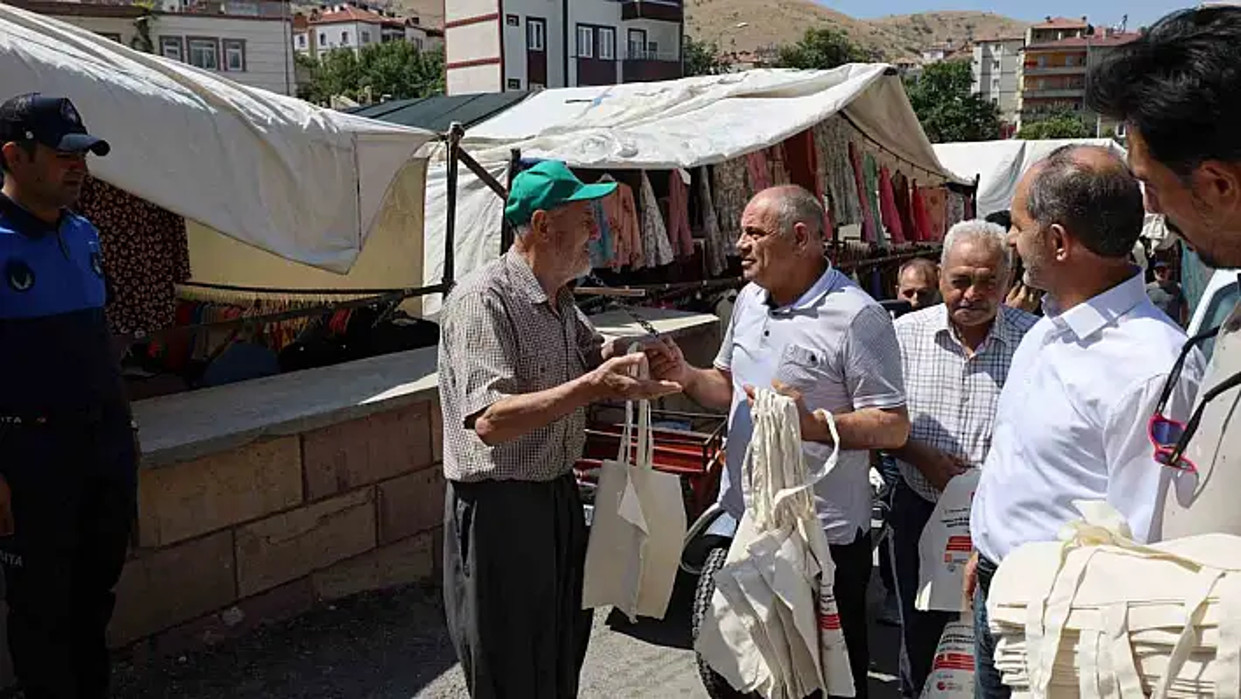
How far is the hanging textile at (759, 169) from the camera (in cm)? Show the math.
Edge pixels: (752, 152), (762, 190)
True size ~ 34.2 cm
Size in the image = sqrt((762 - 752)**2 + (190 - 152)**2) = 39 px
Focal length ~ 940 px
Depth = focal length * true size / size in the image = 940 * 34.2 / 39 = 824.3 cm
